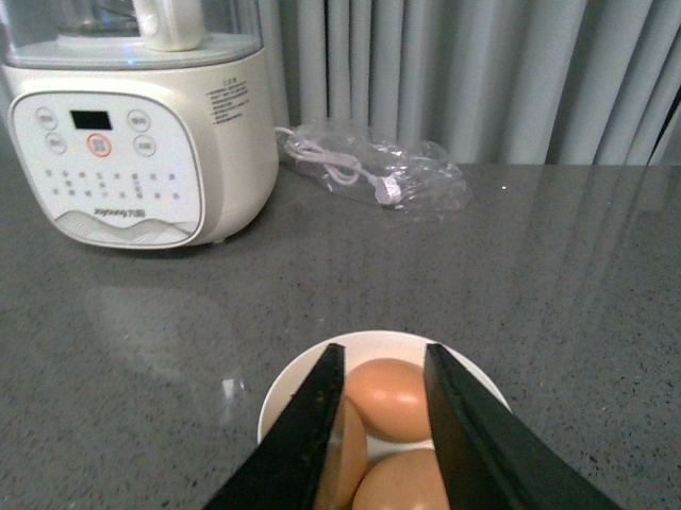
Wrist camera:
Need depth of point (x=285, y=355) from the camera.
roughly 29.2cm
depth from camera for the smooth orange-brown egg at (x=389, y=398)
roughly 21.2cm
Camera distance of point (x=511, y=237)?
roughly 43.2cm
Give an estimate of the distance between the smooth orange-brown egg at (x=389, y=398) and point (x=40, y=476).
roughly 18.6cm
